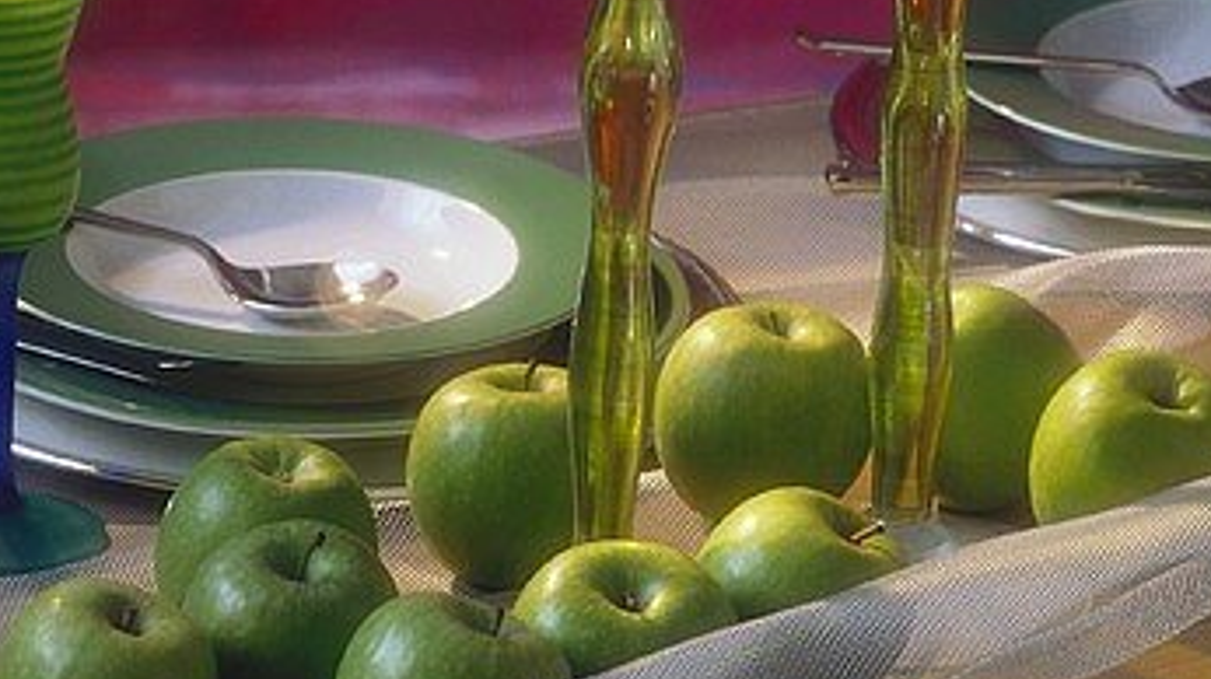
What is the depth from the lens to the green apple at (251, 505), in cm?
132.1
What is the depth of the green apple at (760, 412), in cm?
142.2
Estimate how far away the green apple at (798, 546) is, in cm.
131.3
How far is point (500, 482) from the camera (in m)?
1.379
